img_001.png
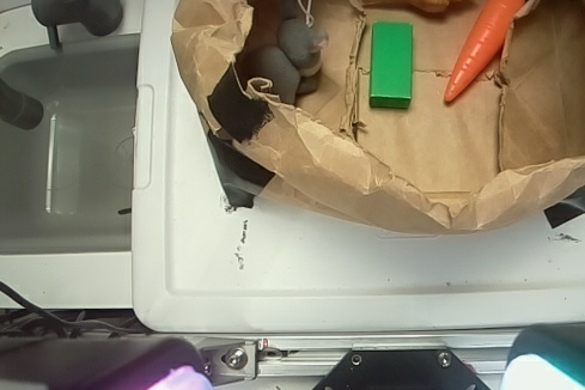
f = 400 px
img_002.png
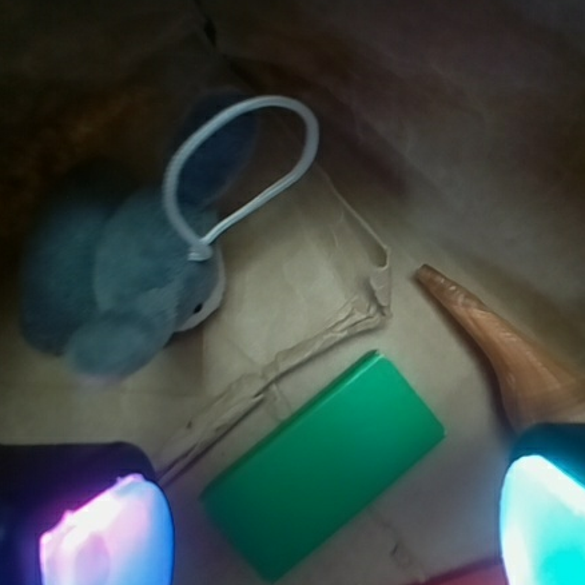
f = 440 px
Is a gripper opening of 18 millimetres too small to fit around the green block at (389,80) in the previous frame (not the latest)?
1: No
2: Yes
2

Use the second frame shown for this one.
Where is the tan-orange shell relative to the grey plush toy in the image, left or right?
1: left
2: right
2

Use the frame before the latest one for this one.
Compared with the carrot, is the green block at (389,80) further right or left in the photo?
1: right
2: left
2

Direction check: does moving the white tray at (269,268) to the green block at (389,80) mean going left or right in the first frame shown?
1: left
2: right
2

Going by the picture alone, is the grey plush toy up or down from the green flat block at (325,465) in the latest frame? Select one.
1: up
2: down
1

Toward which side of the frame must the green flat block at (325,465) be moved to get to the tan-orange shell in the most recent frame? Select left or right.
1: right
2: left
1

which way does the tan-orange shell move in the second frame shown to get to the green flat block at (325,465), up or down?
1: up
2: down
2

